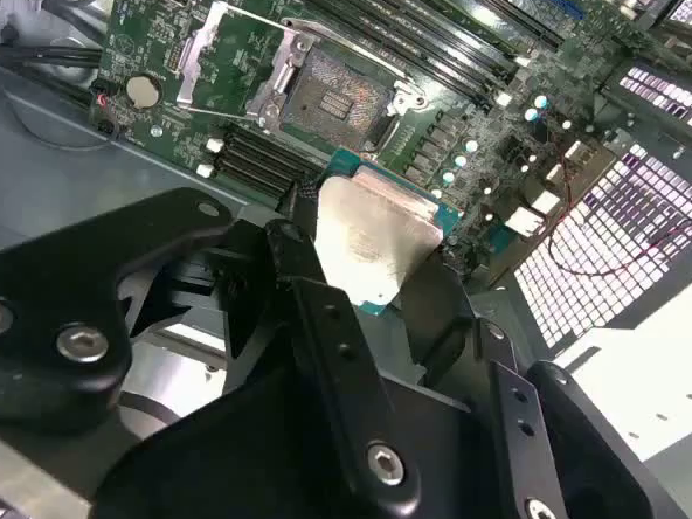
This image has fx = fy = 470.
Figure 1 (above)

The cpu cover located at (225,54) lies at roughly 28.4 cm from the camera.
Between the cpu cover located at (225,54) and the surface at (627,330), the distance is 27.4 cm.
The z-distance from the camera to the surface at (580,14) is 26.8 cm.
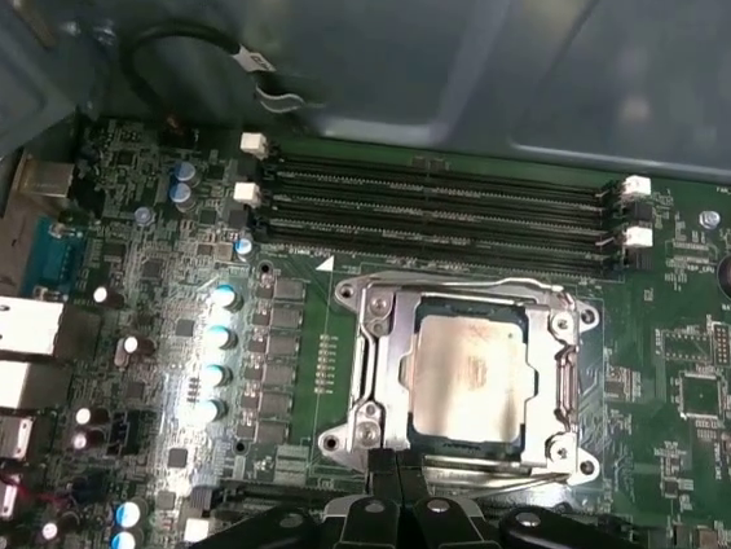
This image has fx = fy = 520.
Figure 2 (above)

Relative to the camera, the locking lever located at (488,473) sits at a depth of 18.3 cm.
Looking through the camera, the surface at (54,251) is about 18.5 cm away.
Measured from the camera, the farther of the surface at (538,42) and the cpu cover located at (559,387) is the cpu cover located at (559,387).
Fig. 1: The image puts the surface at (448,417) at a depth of 8.4 cm.
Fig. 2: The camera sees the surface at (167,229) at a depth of 19.8 cm.
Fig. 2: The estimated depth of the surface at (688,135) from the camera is 18.7 cm.
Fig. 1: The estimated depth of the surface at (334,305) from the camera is 8.7 cm.
